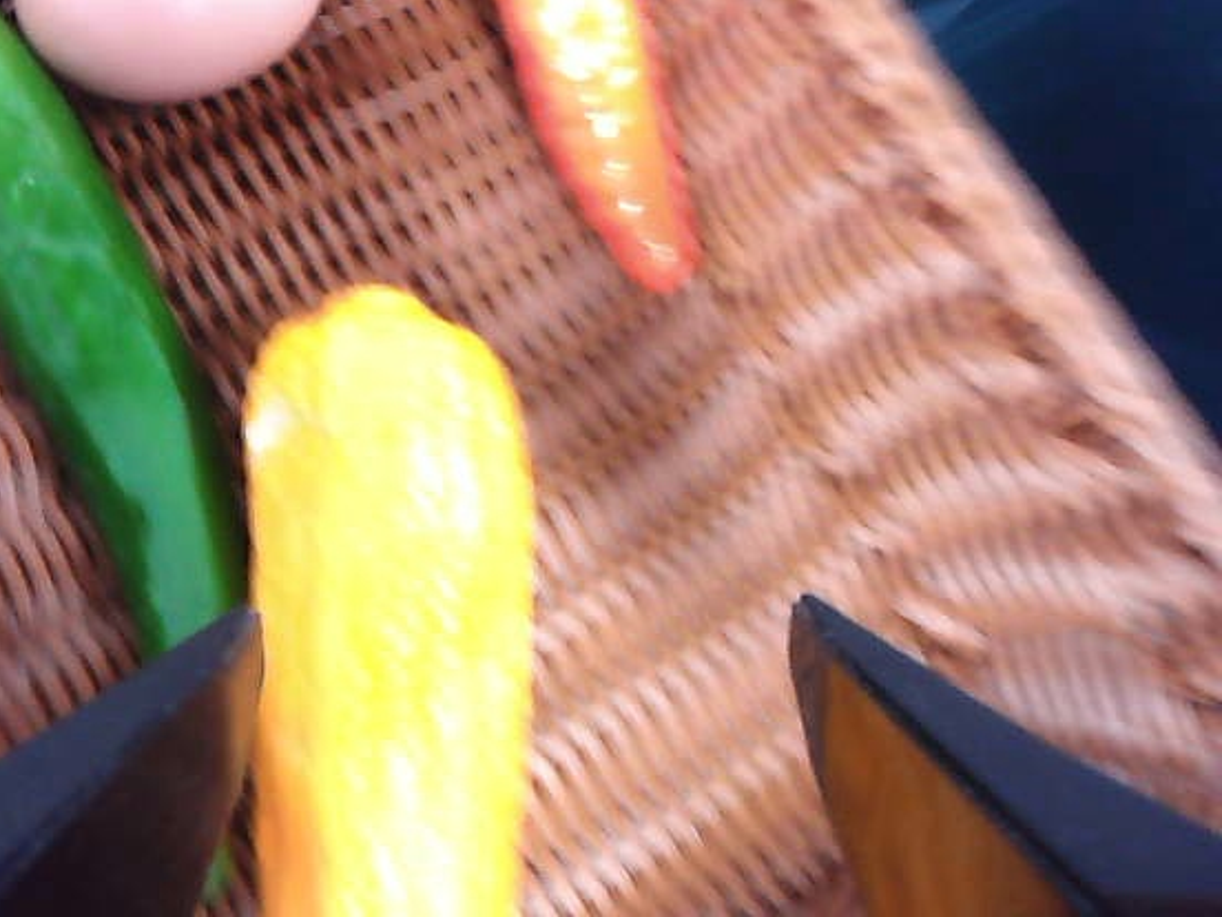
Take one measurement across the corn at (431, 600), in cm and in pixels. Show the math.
Real size ≈ 4.7 cm
Edges: (253, 600), (532, 600)
Size in pixels = 532 − 253 = 279 px
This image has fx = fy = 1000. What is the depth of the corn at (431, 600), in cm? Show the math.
Depth = focal length × real size / size in pixels = 1000 × 4.7 / 279 = 16.8 cm
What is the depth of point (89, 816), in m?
0.08
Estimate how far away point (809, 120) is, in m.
0.20
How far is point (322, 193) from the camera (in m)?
0.22
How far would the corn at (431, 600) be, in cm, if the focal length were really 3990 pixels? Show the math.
Depth = focal length × real size / size in pixels = 3990 × 4.7 / 279 = 67.2 cm
